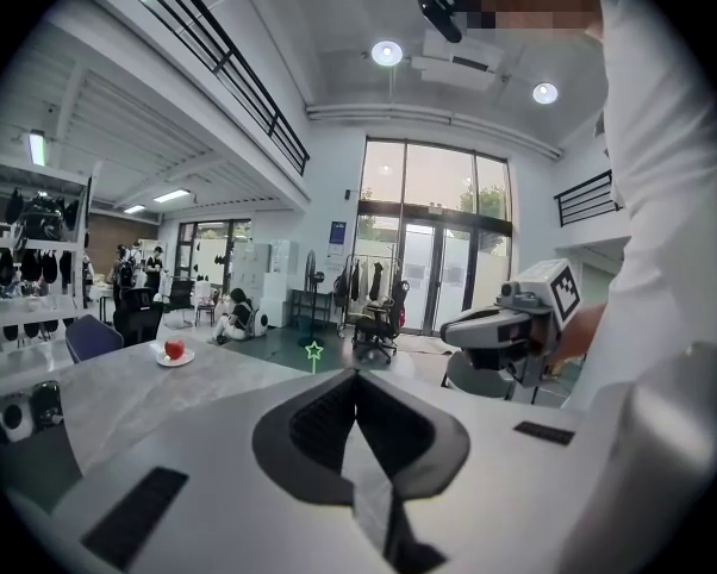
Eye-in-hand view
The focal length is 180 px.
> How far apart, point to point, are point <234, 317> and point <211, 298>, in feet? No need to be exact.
Around 7 ft, point to point.
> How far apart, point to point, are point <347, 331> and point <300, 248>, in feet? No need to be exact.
Around 6 ft, point to point.
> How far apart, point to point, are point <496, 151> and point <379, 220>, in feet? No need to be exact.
Around 11 ft, point to point.
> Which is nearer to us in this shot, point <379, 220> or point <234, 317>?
Looks like point <234, 317>.
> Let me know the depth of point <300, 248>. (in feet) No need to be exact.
I'd estimate 12 ft.
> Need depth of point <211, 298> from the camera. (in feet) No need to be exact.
It's 12 ft away.
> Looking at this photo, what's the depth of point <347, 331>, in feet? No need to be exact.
11 ft, roughly.
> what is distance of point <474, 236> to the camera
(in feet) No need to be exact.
11 ft, roughly.
